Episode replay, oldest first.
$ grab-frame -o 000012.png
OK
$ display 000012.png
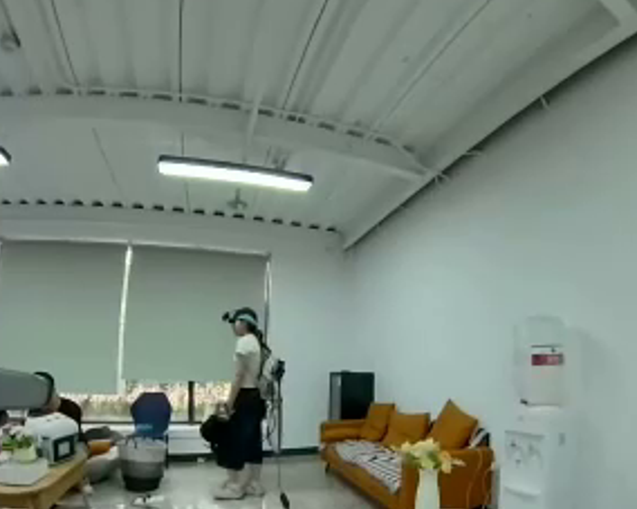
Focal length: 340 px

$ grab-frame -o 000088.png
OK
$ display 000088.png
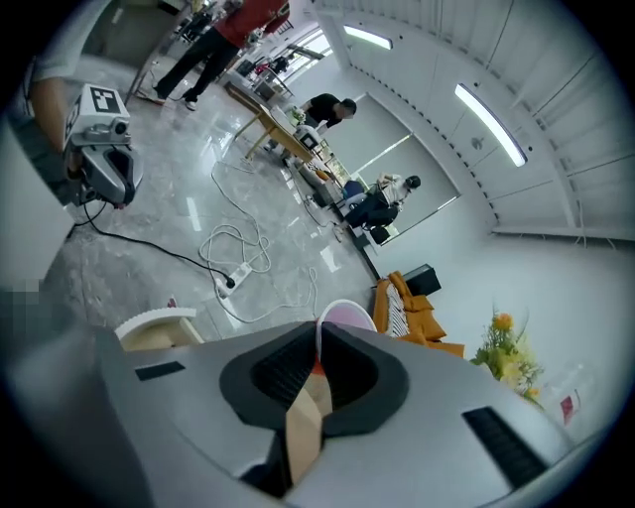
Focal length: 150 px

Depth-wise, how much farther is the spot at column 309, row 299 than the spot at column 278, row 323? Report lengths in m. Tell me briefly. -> Around 0.30 m, I think.
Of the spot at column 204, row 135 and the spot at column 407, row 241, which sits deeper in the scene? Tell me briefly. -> the spot at column 407, row 241
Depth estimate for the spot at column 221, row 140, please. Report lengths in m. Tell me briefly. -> It's 1.10 m away.
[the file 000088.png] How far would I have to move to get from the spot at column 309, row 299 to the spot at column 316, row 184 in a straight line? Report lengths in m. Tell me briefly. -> 2.42 m or so.
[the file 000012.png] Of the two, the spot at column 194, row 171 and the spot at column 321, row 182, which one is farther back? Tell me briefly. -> The spot at column 321, row 182, by depth.
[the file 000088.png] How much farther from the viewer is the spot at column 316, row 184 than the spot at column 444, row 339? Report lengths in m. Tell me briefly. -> The gap is 1.65 m.
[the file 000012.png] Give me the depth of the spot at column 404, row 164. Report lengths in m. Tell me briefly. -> It's roughly 2.88 m from the lens.
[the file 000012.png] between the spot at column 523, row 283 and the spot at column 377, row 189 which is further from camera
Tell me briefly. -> The spot at column 377, row 189 is further away.
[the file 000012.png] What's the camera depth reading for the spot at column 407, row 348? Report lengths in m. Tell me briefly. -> About 3.03 m.
